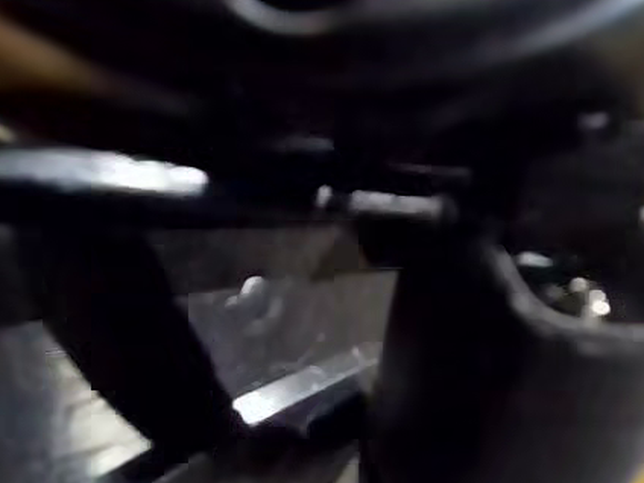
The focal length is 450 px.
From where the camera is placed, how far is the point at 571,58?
0.052 meters

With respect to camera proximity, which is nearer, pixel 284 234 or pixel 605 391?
pixel 605 391

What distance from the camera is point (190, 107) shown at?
0.053 meters

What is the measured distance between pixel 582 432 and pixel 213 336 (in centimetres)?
5.2

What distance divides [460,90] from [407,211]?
23 millimetres

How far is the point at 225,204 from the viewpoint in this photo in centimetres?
6.3

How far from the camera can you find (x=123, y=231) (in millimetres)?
58

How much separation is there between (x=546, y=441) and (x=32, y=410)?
2.62 inches

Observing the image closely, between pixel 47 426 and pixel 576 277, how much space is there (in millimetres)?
74

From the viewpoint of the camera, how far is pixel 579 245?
60 mm

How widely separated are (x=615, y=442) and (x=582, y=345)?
15 mm

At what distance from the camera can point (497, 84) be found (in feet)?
0.173

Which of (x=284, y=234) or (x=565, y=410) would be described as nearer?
(x=565, y=410)

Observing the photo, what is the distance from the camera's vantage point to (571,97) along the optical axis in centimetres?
5.5

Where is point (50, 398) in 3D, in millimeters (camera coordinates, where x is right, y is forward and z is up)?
(-38, 60, -22)

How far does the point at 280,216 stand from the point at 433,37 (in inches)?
1.23

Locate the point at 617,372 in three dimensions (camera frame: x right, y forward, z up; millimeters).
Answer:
(33, 51, -15)

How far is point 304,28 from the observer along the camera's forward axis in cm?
4.9

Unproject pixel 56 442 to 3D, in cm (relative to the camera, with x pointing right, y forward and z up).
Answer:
(-3.8, 6.1, -2.9)

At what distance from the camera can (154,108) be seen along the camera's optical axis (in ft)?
0.175

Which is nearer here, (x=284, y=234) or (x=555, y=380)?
(x=555, y=380)
